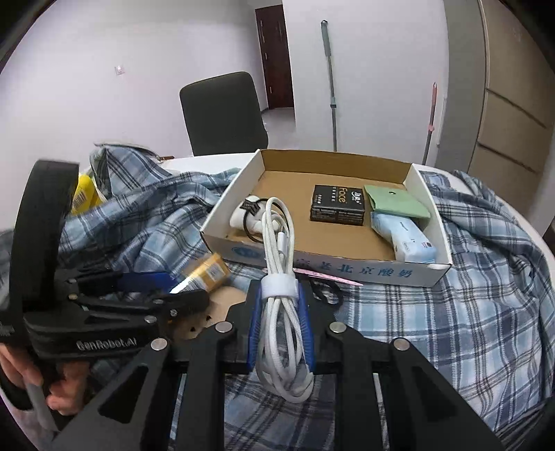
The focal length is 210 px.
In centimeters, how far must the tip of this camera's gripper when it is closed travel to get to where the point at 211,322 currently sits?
7.4

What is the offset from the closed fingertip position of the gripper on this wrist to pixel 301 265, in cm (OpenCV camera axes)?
(2.1, -0.7, 5.7)

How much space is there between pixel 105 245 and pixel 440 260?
1.333ft

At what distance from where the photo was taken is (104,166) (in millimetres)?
243

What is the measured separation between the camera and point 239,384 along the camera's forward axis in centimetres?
13.3

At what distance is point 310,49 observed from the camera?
2.869 ft

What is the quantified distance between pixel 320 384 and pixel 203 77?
9.062 feet

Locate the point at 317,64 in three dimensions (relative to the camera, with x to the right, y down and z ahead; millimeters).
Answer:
(238, -962, 933)

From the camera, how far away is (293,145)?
233.1 centimetres

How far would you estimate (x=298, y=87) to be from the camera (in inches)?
42.32

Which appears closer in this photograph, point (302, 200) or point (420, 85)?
point (302, 200)

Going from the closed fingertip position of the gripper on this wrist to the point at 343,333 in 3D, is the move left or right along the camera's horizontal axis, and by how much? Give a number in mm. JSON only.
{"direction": "right", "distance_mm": 25}

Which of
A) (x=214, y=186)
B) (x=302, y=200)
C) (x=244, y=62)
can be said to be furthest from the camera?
(x=244, y=62)

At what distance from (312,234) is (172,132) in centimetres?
211.2

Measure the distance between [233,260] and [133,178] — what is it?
0.201 metres

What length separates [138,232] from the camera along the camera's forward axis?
253 millimetres

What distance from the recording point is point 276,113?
11.397 feet

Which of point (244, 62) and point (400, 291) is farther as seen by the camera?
point (244, 62)

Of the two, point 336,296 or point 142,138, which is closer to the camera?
point 336,296

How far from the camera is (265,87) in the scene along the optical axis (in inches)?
132.15

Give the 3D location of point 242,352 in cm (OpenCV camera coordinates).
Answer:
(-1.3, 4.5, 7.0)

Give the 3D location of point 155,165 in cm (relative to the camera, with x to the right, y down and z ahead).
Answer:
(-18.7, -10.3, 28.2)

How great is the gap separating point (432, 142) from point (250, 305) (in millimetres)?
1461

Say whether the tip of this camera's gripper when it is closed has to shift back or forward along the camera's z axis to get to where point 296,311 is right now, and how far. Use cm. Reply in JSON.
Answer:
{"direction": "back", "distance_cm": 2.0}

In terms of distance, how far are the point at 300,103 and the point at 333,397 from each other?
1385 mm

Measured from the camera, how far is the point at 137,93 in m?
1.228

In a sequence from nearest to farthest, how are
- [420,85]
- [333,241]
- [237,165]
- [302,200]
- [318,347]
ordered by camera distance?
1. [318,347]
2. [333,241]
3. [302,200]
4. [237,165]
5. [420,85]
